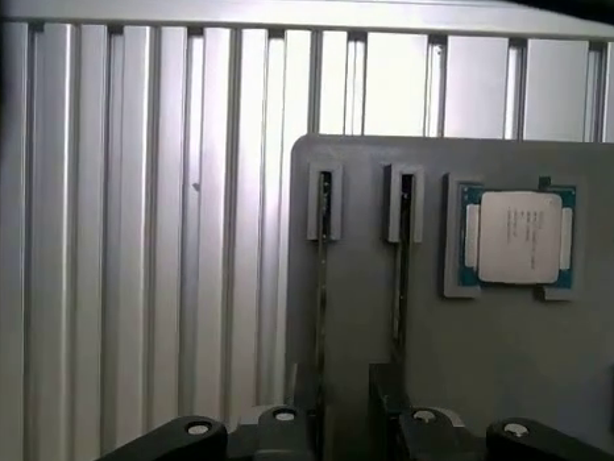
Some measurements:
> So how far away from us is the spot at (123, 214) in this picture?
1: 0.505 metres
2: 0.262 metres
2
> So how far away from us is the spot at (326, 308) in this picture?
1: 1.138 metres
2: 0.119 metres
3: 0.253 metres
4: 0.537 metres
3
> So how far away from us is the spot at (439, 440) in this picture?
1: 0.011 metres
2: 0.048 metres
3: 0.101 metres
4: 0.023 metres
3
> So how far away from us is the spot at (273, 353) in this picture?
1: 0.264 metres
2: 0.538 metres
1
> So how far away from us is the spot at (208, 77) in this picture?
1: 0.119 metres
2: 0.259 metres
2
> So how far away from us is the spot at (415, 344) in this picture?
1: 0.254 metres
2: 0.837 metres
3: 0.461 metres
1
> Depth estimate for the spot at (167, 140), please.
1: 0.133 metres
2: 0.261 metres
2
